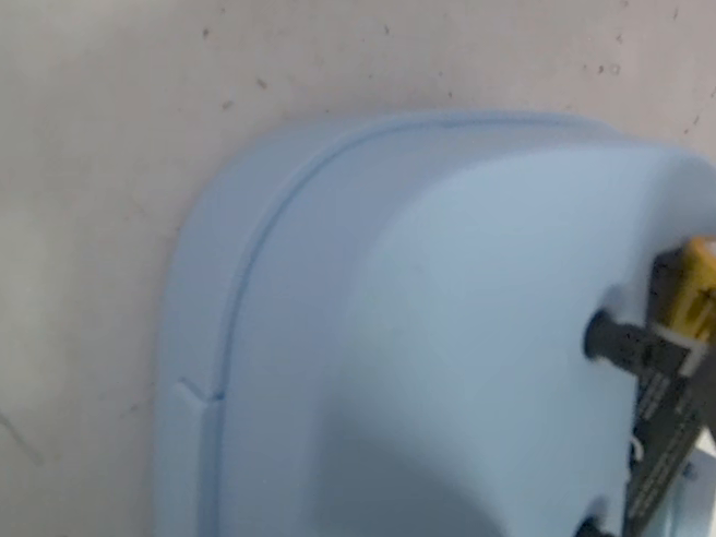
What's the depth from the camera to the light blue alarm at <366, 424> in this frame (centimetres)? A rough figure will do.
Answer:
8
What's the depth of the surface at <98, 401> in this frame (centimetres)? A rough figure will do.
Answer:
10
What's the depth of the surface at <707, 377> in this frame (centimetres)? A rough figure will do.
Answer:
9
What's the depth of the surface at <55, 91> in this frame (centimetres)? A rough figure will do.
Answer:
9
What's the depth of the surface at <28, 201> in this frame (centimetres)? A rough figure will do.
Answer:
9
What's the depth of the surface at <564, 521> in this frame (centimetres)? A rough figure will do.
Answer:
10
